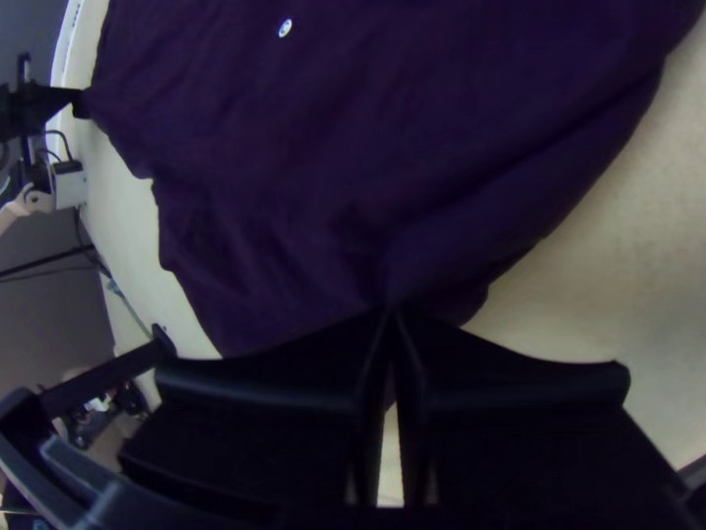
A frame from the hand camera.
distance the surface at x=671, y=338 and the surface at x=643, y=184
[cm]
Straight line: 7cm.
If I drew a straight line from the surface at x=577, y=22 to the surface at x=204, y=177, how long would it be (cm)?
Around 22cm.
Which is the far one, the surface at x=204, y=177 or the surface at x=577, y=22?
The surface at x=204, y=177 is deeper.
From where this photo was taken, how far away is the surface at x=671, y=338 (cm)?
I'd say 9cm.
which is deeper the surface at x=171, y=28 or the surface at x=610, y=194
The surface at x=171, y=28 is deeper.
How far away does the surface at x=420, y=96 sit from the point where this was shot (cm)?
Looks like 11cm.
